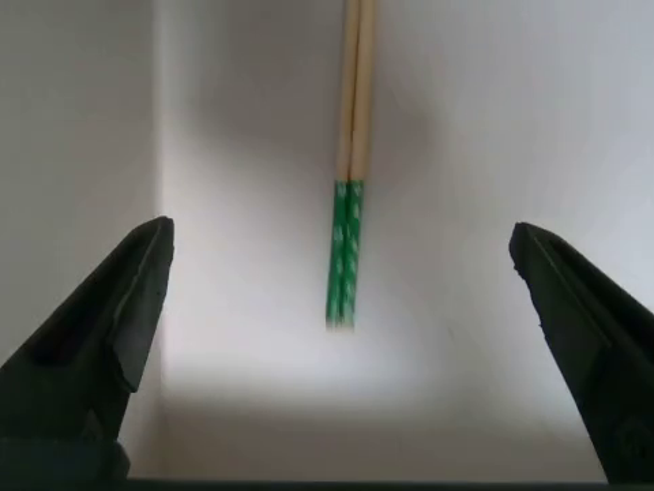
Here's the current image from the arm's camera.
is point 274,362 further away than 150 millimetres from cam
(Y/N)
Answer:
Y.
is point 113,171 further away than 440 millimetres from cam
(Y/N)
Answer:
N.
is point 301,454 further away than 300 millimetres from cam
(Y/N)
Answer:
N.
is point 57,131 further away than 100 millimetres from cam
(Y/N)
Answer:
Y.
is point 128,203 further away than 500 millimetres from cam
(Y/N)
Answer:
N.
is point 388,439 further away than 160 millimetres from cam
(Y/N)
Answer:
Y.
